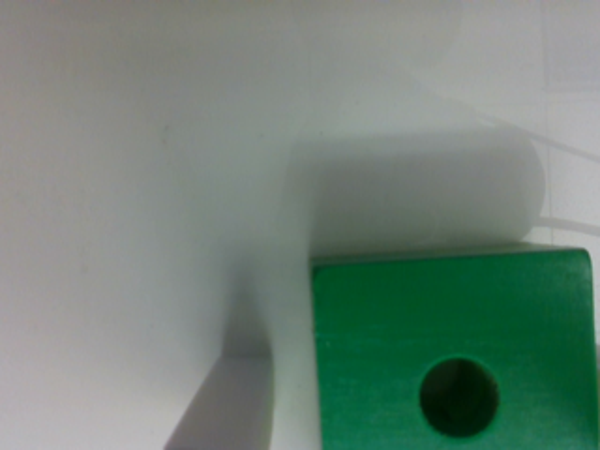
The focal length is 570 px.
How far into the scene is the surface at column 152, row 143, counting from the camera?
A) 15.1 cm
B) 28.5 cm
A)
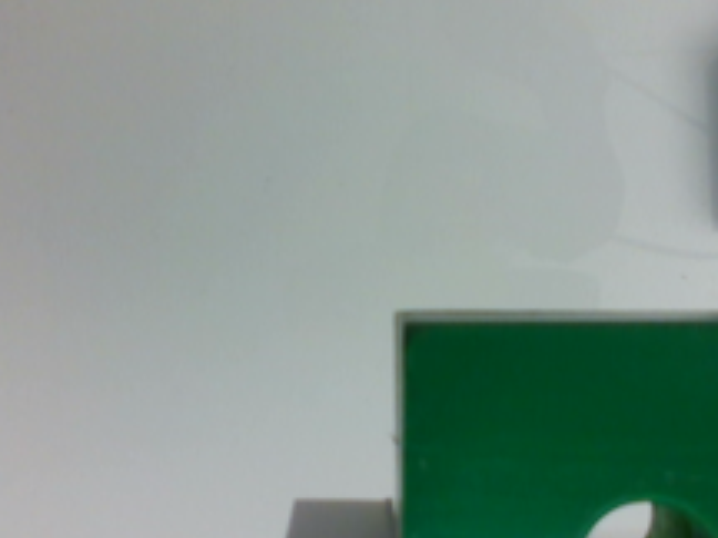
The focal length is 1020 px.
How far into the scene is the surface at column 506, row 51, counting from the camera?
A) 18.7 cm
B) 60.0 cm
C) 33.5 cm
C)
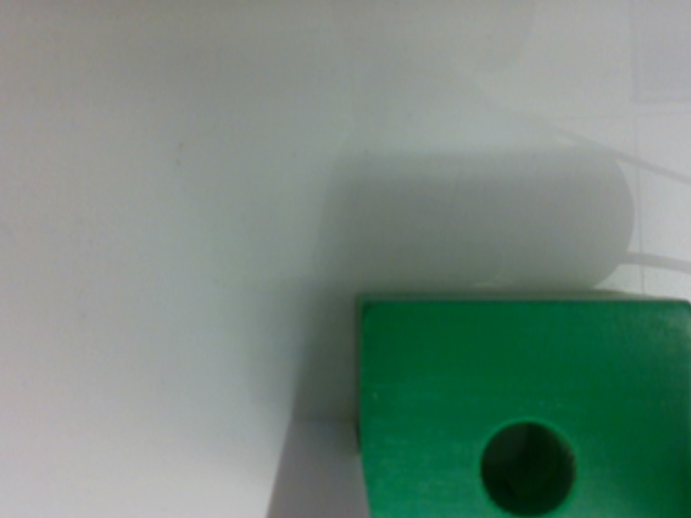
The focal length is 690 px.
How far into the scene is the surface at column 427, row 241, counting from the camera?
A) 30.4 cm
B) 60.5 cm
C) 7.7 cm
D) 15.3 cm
D)
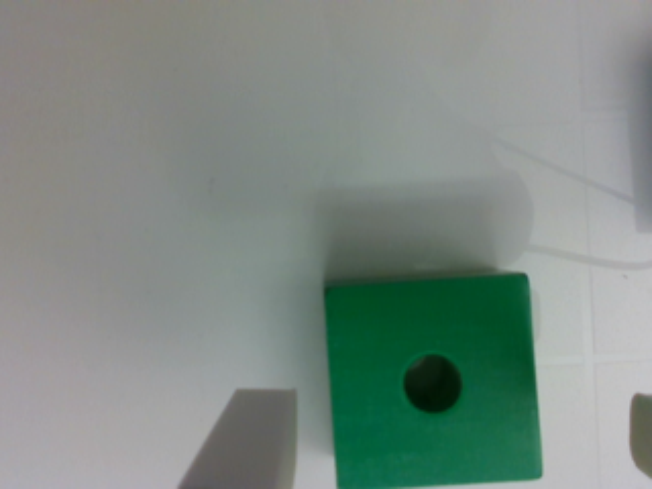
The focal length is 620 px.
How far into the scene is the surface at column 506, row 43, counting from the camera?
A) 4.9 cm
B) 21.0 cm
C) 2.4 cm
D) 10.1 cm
B)
